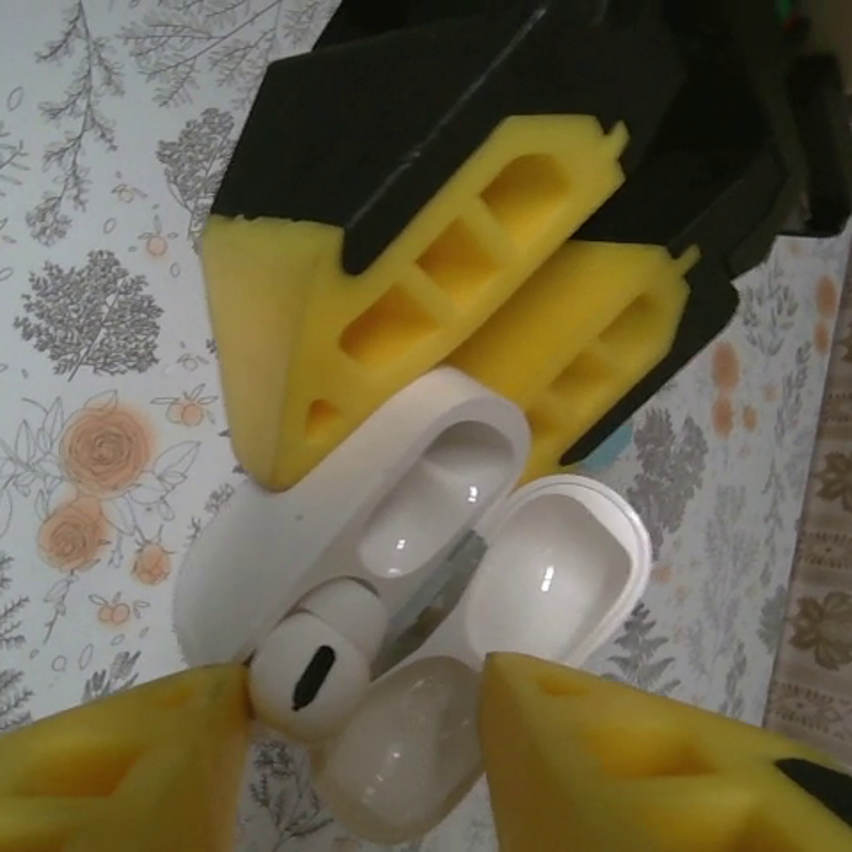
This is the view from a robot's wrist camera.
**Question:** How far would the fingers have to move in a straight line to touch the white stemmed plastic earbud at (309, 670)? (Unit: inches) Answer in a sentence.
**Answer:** The white stemmed plastic earbud at (309, 670) is located 0.4 in from the end effector's fingertips.

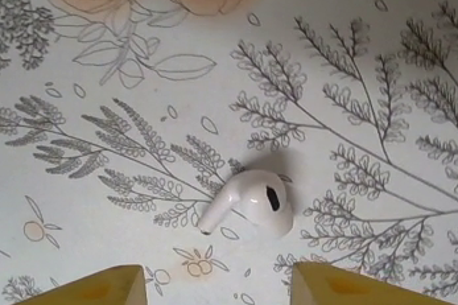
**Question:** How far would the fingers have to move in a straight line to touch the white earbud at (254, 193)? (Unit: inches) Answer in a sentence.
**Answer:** The white earbud at (254, 193) is located 2.8 in from the end effector's fingertips.

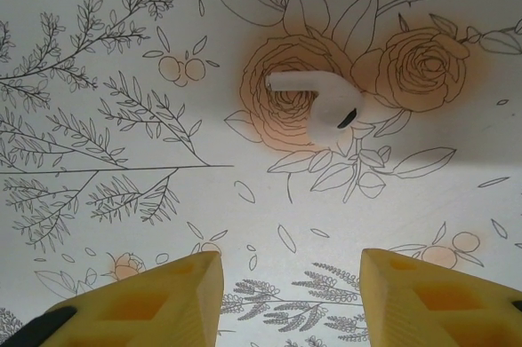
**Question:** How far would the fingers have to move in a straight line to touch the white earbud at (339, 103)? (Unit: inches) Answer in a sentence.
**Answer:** The white earbud at (339, 103) is located 1.9 in from the end effector's fingertips.

